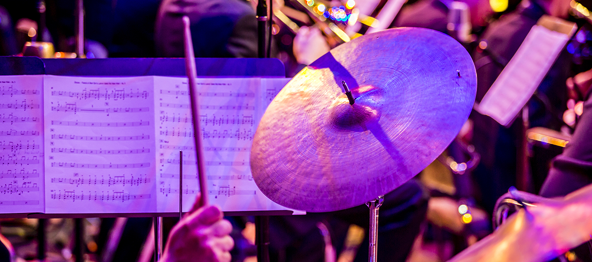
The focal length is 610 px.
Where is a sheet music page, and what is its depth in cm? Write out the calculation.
Pixel: (219, 141)
Edge pixels: (205, 79), (214, 203)
Apparent span = √((214 − 205)² + (203 − 79)²) = 124 px
Physical span ≈ 31.1 cm
Distance from the camera = focal length × physical span ÷ apparent span = 610 × 31.1 ÷ 124 = 153.0 cm
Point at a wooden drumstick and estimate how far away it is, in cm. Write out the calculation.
Pixel: (195, 111)
Edge pixels: (185, 16), (204, 205)
Apparent span = √((204 − 185)² + (205 − 16)²) = 190 px
Physical span ≈ 29.4 cm
Distance from the camera = focal length × physical span ÷ apparent span = 610 × 29.4 ÷ 190 = 94.4 cm
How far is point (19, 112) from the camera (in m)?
1.494
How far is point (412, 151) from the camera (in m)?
1.141
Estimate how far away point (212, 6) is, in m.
2.140
